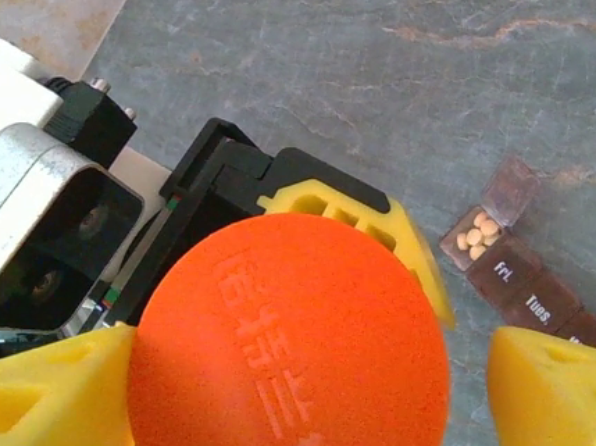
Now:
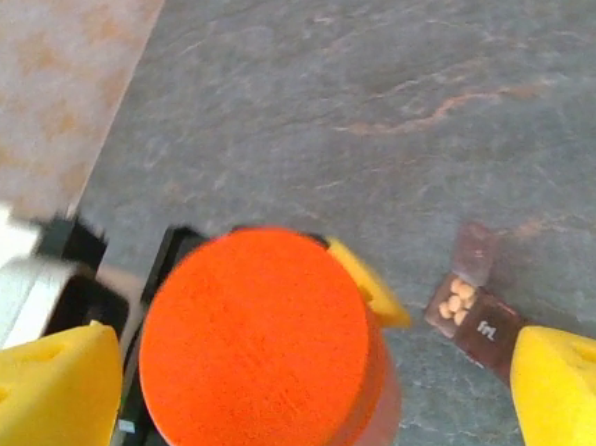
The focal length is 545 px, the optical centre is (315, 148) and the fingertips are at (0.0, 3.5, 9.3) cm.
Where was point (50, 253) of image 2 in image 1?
[62, 131]
